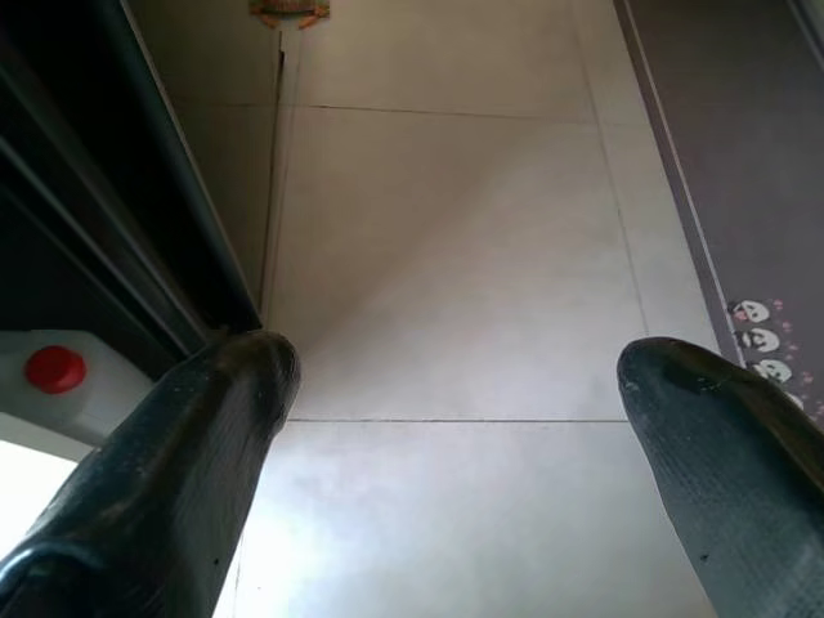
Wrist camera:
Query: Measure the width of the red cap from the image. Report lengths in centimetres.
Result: 4.8 centimetres
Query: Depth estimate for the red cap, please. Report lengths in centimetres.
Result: 44.0 centimetres
